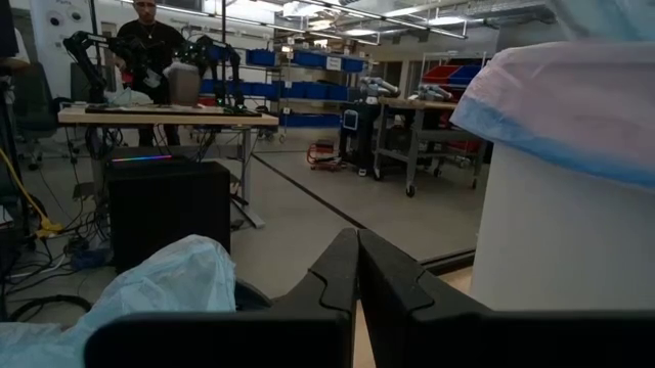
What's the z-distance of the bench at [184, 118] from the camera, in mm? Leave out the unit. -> 1544
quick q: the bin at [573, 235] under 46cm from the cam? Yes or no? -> yes
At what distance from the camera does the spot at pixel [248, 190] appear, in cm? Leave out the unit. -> 284.8
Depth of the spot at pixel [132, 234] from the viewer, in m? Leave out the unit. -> 1.684
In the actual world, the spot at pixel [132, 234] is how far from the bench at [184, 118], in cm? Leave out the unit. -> 67.1
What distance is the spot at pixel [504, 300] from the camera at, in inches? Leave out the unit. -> 11.1
